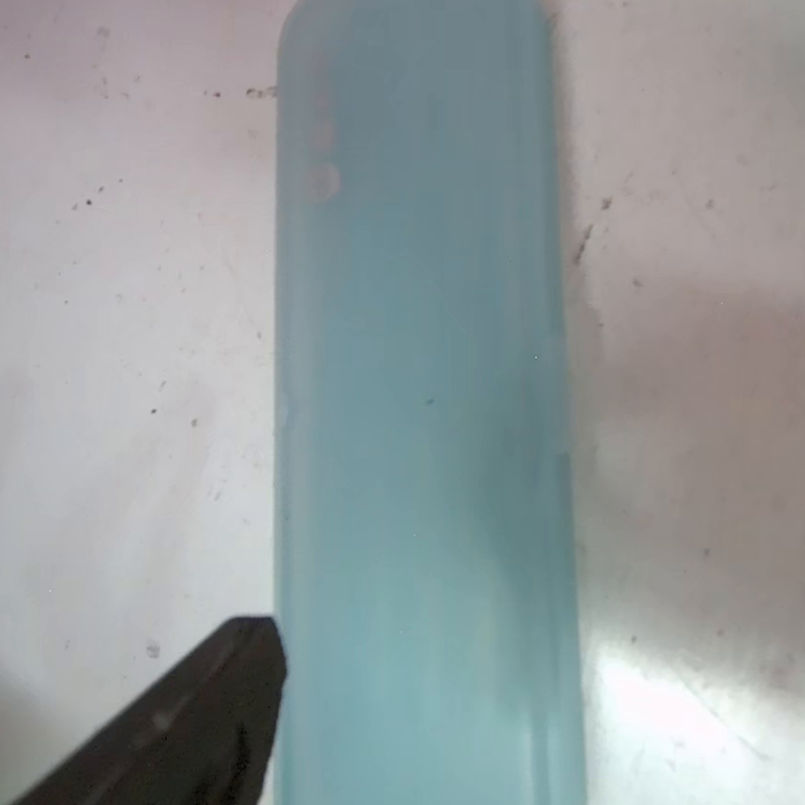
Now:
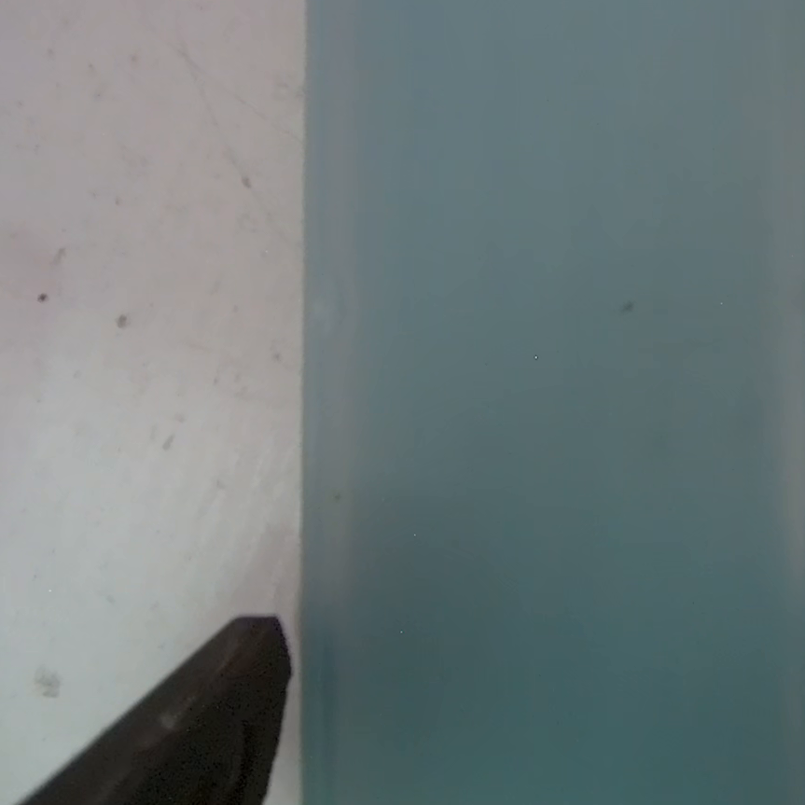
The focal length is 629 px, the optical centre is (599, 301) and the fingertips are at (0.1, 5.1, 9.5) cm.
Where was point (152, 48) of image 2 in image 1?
[211, 261]
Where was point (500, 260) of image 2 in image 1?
[379, 377]
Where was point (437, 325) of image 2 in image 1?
[347, 417]
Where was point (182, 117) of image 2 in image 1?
[225, 300]
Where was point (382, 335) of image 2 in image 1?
[320, 425]
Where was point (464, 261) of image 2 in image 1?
[360, 379]
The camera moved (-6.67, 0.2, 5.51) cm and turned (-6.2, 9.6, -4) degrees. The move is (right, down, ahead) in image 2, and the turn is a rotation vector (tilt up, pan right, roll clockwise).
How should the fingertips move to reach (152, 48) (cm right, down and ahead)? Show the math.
Same point in image 1: (211, 261)
Lens distortion: small
Corrected for the turn = (211, 261) rotated by (6.2, -9.6, 4) degrees = (46, 146)
Shift in x = 46 - 152 = -106 px
Pixels from centre = 46 - 599 = -553 px
Depth = (focal length × move right - pixels from centre × move ahead) / shift = (629 × (-6.67) - (-553) × 5.51) / (-106) = (-4195.43 - (-3047.03)) / (-106) = -1148.4 / (-106) = 10.8 cm
Right of the camera ≈ -7.7 cm
Down from the camera ≈ -4.1 cm
Offset = (right, down, depth) - fingertips = (-7.7, -4.1, 10.8) - (0.1, 5.1, 9.5) = (-7.8, -9.2, 1.3) cm
Between the fingers? no
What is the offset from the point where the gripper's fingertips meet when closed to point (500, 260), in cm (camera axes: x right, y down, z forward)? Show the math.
Same point in image 1: (379, 377)
Lens distortion: small
Corrected for the turn = (379, 377) rotated by (6.2, -9.6, 4) degrees = (251, 291)
Shift in x = 251 - 500 = -249 px
Pixels from centre = 251 - 599 = -348 px
Depth = (focal length × move right - pixels from centre × move ahead) / shift = (629 × (-6.67) - (-348) × 5.51) / (-249) = (-4195.43 - (-1917.48)) / (-249) = -2277.95 / (-249) = 9.1 cm
Right of the camera = (x - centre x) × depth / focal length = (500 - 599) × 9.1 / 629 = -1.4 cm
Down from the camera = (y - centre y) × depth / focal length = (260 - 301) × 9.1 / 629 = -0.6 cm
Offset = (right, down, depth) - fingertips = (-1.4, -0.6, 9.1) - (0.1, 5.1, 9.5) = (-1.5, -5.7, -0.4) cm
Between the fingers? no
